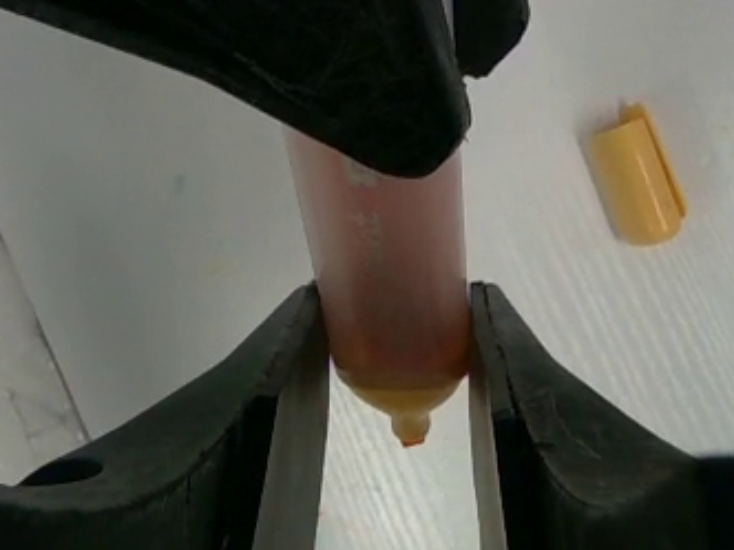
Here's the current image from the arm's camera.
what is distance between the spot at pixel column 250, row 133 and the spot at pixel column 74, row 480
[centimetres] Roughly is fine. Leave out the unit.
25

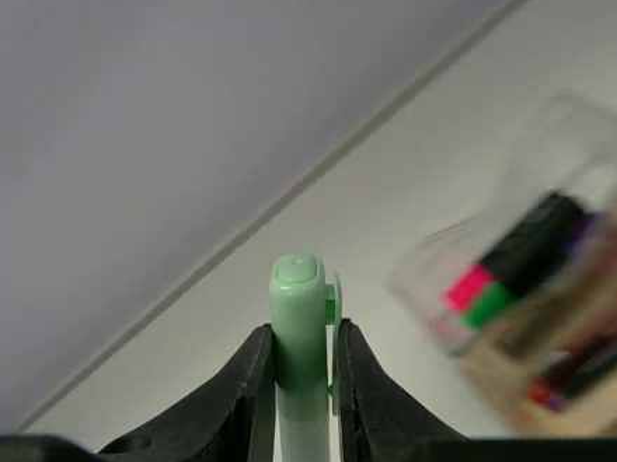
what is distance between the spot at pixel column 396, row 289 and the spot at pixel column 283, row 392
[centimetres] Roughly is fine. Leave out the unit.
31

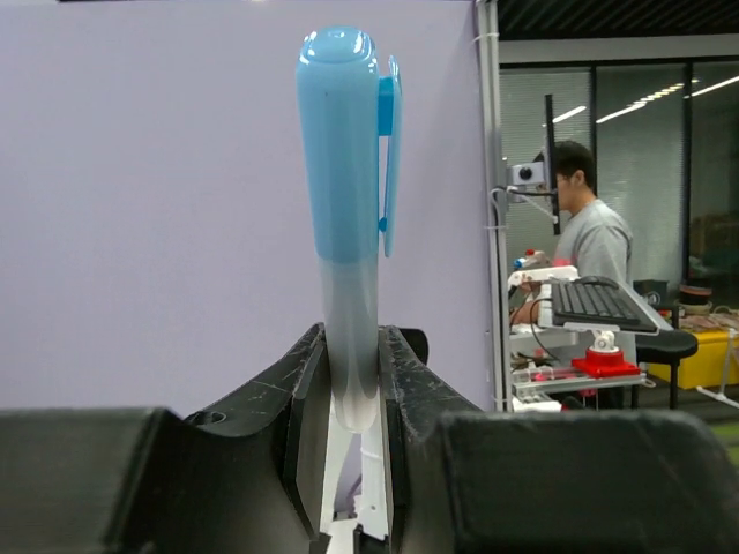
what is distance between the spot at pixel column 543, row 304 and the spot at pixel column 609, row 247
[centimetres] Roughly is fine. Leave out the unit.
80

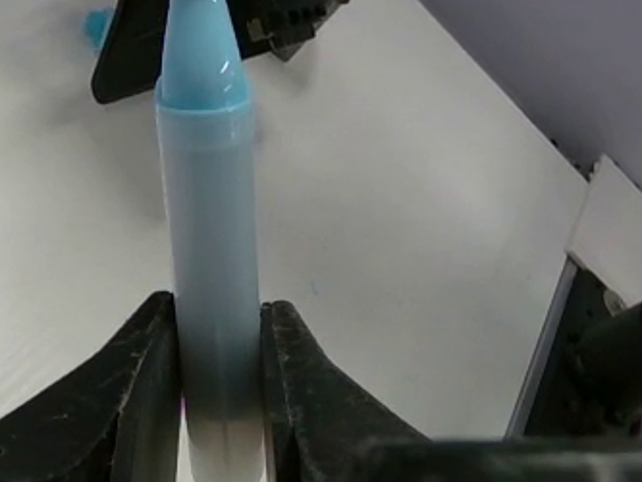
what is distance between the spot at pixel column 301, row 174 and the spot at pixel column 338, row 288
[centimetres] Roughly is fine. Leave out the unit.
8

